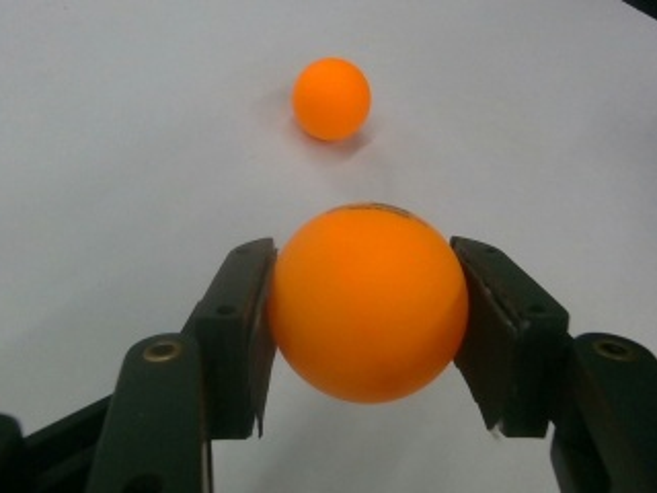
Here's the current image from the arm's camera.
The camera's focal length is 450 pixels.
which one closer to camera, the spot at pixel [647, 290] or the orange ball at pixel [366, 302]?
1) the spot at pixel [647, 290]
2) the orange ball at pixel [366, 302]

2) the orange ball at pixel [366, 302]

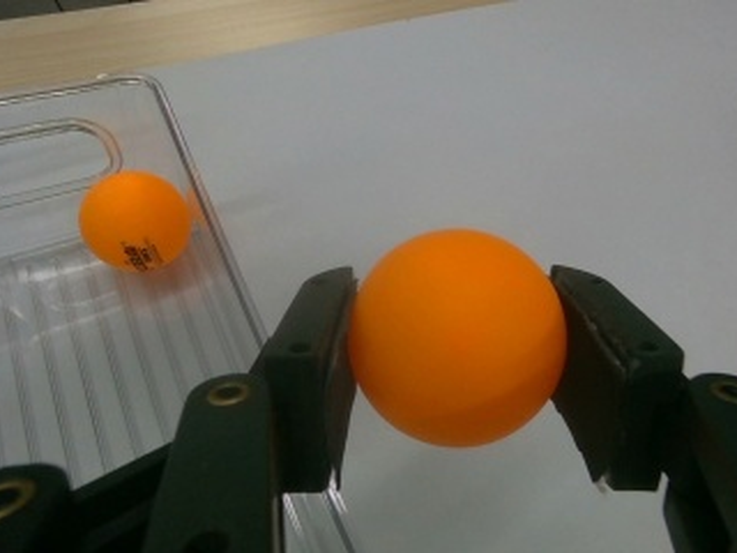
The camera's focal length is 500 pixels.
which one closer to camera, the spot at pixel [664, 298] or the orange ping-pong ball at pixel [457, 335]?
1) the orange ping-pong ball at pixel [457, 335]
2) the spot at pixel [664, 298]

1) the orange ping-pong ball at pixel [457, 335]

